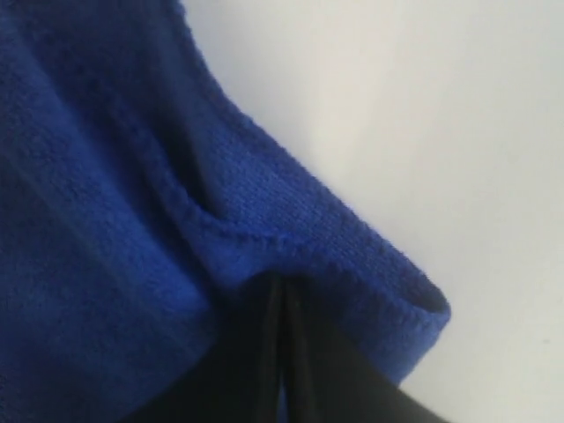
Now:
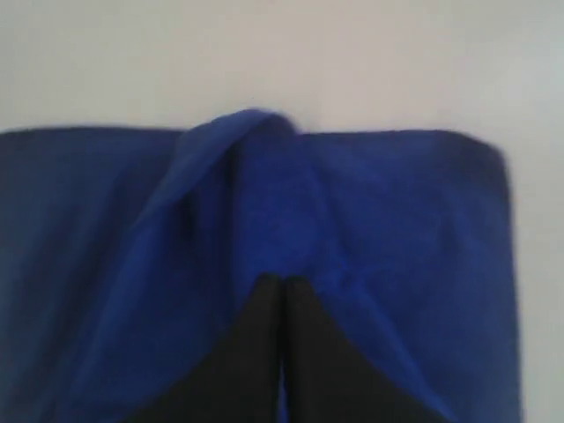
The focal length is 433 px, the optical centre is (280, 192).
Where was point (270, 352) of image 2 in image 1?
on the gripper
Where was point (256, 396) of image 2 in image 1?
on the gripper
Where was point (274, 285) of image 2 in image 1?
on the gripper
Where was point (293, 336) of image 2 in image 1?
on the gripper
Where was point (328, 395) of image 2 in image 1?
on the gripper
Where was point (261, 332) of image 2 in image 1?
on the gripper
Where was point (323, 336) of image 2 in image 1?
on the gripper
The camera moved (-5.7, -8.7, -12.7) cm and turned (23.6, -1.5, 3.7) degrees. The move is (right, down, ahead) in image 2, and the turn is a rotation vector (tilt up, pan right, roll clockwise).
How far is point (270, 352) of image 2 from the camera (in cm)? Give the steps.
Same point in image 1: it moves with the camera, so can't triangulate
Estimated depth ≈ 8.1 cm
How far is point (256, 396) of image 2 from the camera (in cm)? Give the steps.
Same point in image 1: it moves with the camera, so can't triangulate
Estimated depth ≈ 6.4 cm
